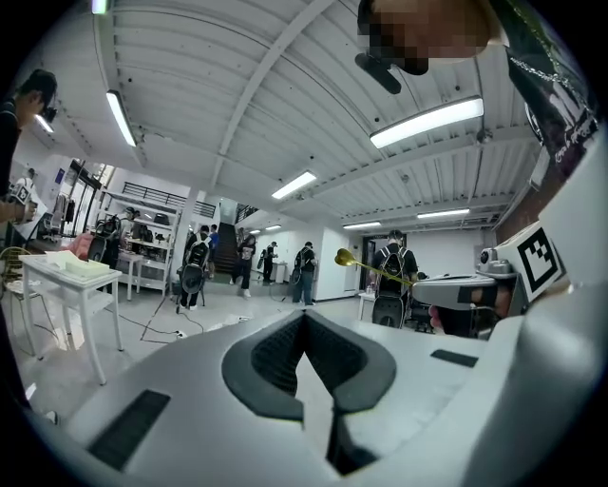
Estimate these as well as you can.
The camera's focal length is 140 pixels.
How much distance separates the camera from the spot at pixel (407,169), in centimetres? Somewhere near 201.1 cm.
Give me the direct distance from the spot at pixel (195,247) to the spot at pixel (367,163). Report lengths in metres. The distance is about 3.126 m.
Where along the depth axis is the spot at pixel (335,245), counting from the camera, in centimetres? 480.8 cm from the camera.
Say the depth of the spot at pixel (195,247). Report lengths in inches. 76.8 in.
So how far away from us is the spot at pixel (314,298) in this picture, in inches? Somewhere near 165.6 in.
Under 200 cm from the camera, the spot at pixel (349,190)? No
